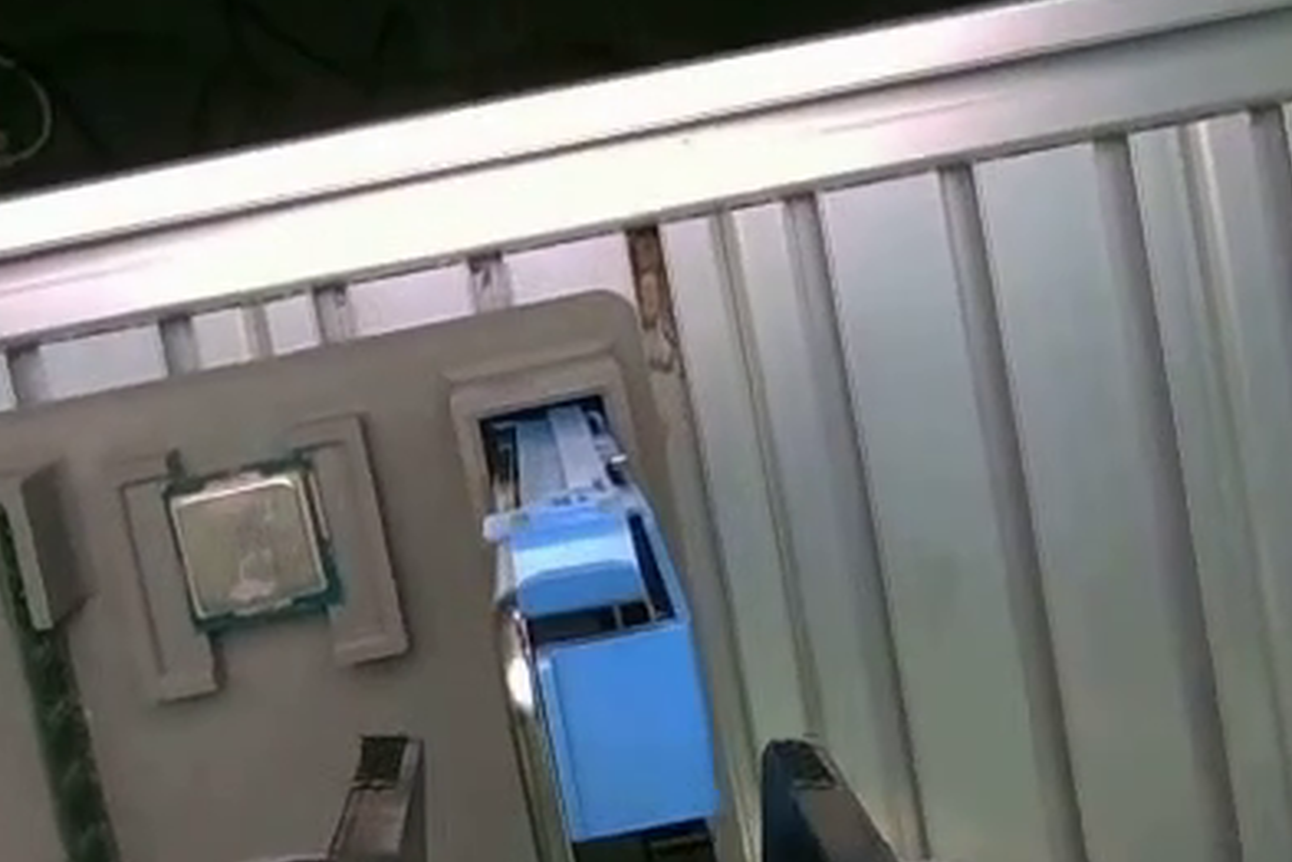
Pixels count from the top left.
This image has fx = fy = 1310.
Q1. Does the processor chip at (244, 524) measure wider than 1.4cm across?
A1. yes

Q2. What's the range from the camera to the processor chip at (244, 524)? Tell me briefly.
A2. Its depth is about 30.9cm.

